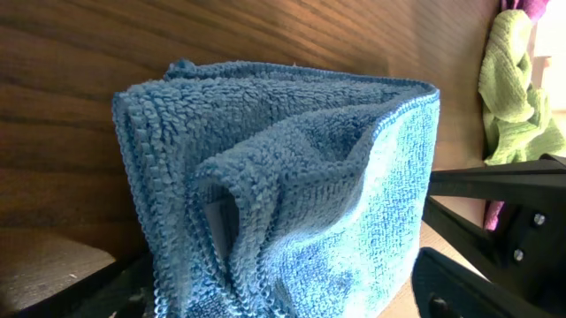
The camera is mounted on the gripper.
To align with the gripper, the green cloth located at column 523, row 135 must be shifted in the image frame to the left.
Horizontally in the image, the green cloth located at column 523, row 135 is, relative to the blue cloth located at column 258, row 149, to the right.
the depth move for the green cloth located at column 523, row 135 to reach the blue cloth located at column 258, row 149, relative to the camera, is closer
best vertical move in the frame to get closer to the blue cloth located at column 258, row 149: up
